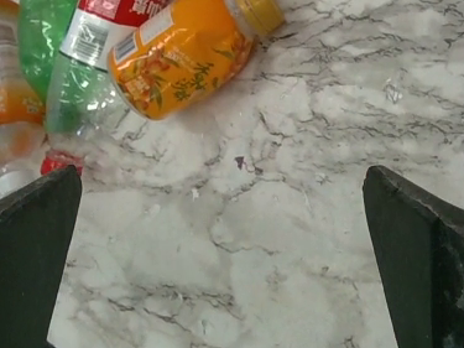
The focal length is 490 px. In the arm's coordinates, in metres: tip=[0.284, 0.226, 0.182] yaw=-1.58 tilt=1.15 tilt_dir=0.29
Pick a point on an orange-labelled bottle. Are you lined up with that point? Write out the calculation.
Orange-labelled bottle: pixel (181, 56)
Going straight down, the gripper lands at: (387, 192)
Offset right in the image ≈ -0.107 m
Offset up in the image ≈ 0.088 m
Image right, in the arm's axes = (cos(yaw), sin(yaw)) = (cos(-1.58), sin(-1.58)) = (-0.009, -1.000)
Image up, in the arm's axes = (-sin(yaw), cos(yaw)) = (1.000, -0.009)
Move = offset right × image right + offset up × image up = -0.107 × (-0.009, -1.000) + 0.088 × (1.000, -0.009) = (0.089, 0.106) m
Target = tip + move = (0.284, 0.226) + (0.089, 0.106) = (0.373, 0.332) m
Distance to move = √(0.089² + 0.106²) = 0.138 m
Lined up (within 0.02 m)? 0.138 ≥ 0.02, so no
